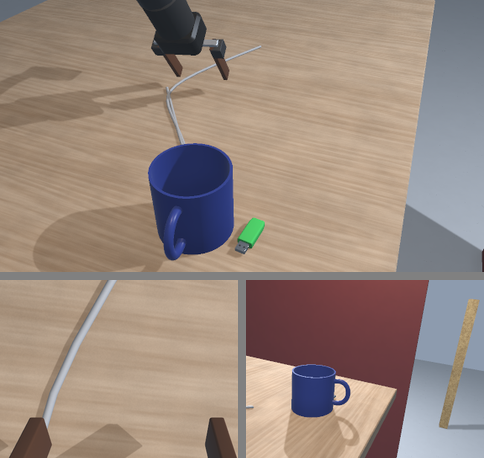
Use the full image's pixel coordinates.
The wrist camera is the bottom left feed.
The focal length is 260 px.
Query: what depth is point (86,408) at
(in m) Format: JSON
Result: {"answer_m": 0.160}
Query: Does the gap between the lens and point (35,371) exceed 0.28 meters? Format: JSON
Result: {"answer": false}
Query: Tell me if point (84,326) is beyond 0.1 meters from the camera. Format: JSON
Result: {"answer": true}
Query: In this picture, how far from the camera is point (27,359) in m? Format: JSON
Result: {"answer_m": 0.161}
